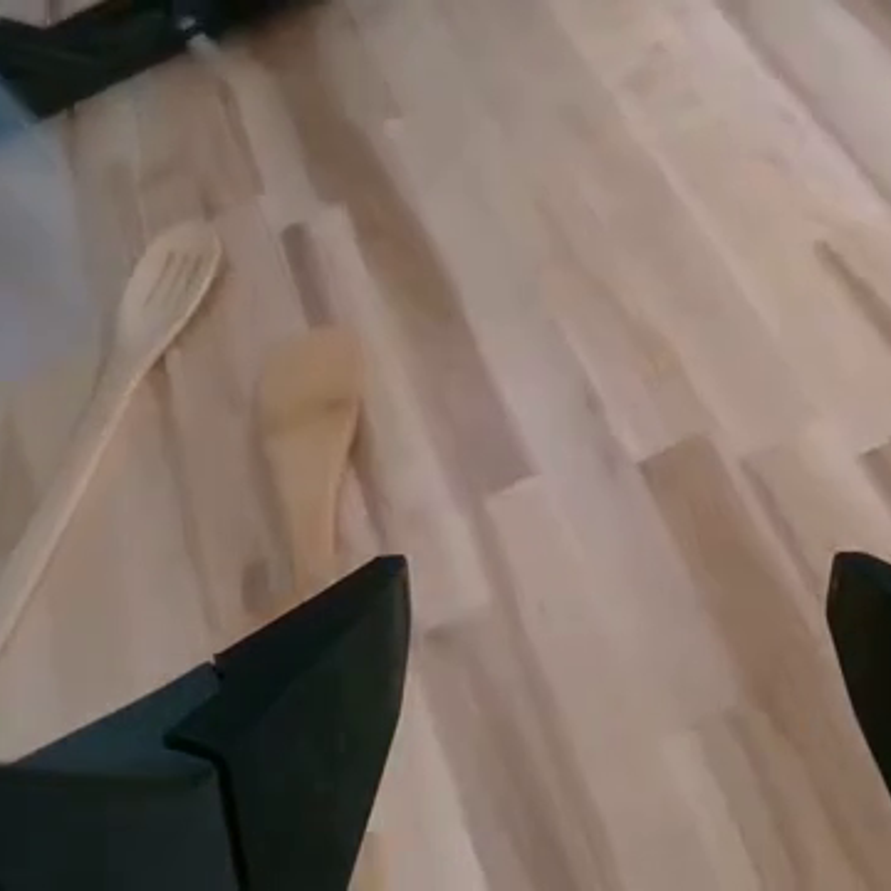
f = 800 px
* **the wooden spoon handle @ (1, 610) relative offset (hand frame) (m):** 0.310 to the left, then 0.176 down, then 0.271 forward
